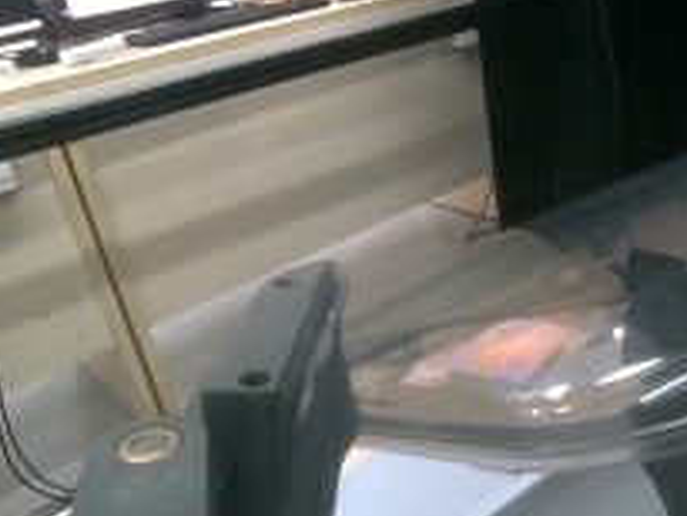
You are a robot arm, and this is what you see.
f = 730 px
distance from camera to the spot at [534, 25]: 130.6 cm
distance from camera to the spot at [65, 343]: 136.2 cm
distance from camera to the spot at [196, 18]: 162.1 cm
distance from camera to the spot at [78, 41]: 154.4 cm
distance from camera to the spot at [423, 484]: 30.0 cm
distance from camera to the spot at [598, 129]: 138.1 cm
